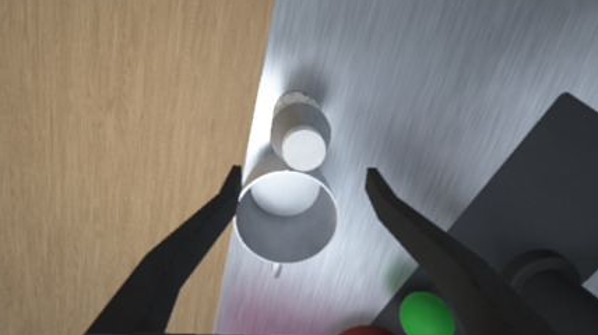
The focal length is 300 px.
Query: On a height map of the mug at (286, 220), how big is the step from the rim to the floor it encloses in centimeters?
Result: 7.8
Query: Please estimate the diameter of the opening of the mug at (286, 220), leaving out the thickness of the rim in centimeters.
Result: 9.5
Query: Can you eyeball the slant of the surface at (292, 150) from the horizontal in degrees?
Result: 1
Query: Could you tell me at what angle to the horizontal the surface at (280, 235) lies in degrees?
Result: 85
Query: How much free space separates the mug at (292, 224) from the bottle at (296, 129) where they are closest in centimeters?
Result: 1.0
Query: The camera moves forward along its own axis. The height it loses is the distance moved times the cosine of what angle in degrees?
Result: 22
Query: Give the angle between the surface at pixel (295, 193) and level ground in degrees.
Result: 0
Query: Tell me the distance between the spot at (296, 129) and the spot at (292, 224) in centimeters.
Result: 17.7
